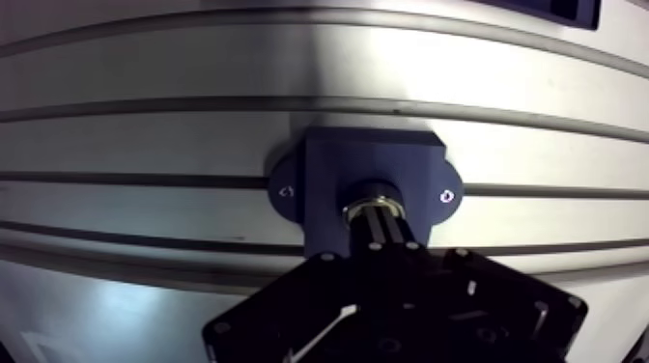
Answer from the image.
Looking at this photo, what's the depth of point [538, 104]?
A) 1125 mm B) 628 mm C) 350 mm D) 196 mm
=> D
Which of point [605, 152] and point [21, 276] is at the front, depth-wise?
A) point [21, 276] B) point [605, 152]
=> B
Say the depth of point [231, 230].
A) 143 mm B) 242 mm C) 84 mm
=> B
